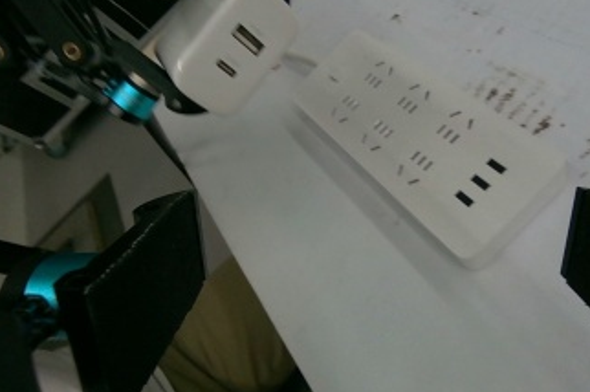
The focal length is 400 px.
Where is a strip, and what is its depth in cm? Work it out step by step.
Pixel: (429, 145)
Endpoints: (382, 186), (468, 96)
Size in pixels = sqrt((468 - 382)^2 + (186 - 96)^2) = 124 px
True size: about 8.5 cm
Distance = focal length * true size / size in pixels = 400 * 8.5 / 124 = 27.4 cm
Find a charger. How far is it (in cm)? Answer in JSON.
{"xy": [229, 39], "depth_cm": 13.6}
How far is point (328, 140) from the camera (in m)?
0.350
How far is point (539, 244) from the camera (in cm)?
24.1
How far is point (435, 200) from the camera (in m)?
0.252
